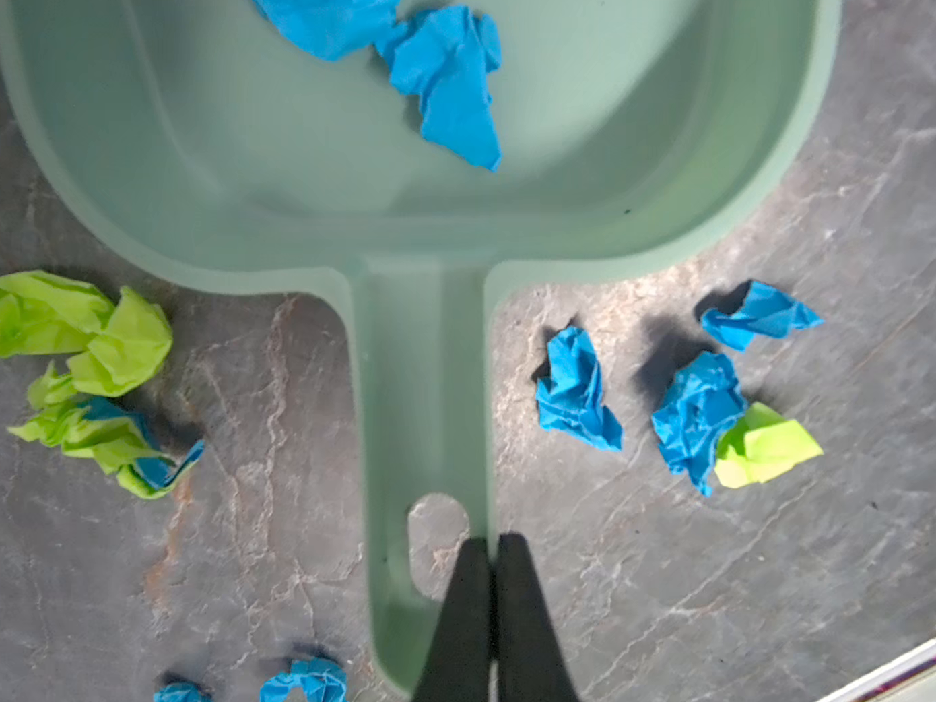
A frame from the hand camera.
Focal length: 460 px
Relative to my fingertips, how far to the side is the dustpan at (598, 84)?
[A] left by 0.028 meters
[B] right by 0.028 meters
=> [B] right by 0.028 meters
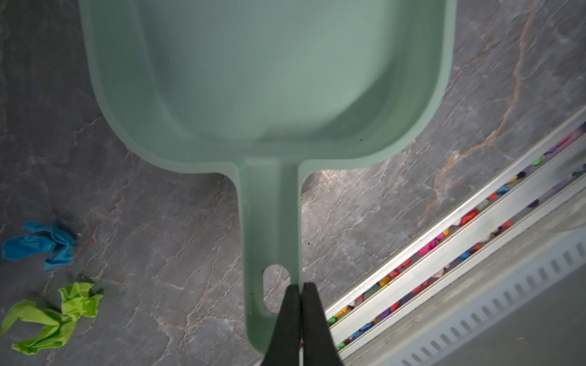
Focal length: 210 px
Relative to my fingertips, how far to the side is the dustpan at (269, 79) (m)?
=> left by 0.012 meters
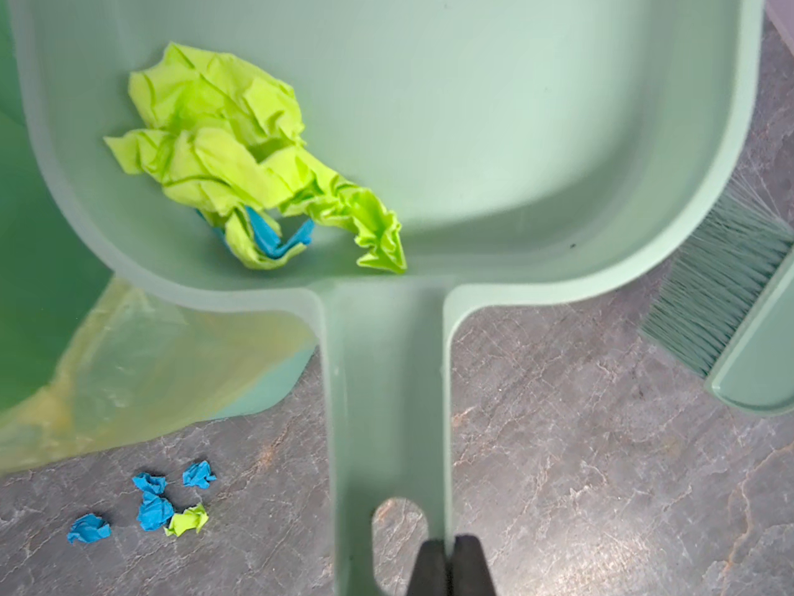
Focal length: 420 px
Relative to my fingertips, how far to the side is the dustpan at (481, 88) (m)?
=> right by 0.012 meters
